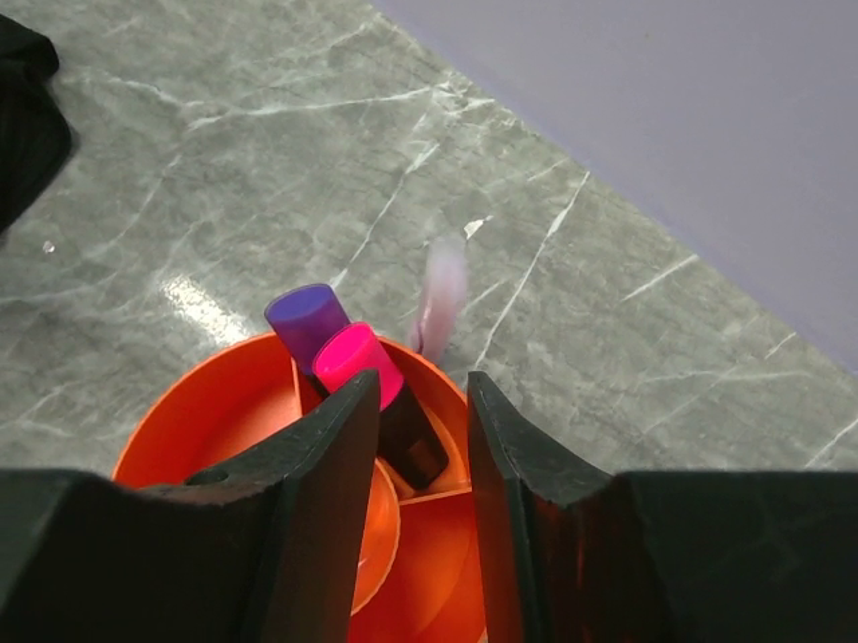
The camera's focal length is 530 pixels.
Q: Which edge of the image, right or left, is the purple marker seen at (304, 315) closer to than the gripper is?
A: left
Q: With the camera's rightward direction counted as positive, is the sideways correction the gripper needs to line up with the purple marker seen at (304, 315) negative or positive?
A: negative
